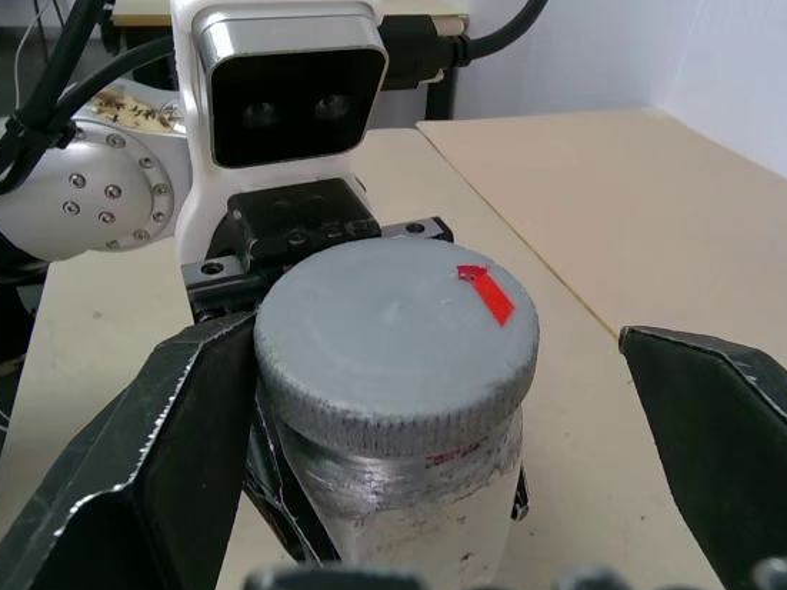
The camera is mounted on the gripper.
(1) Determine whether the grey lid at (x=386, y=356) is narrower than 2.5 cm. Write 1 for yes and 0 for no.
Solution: 0
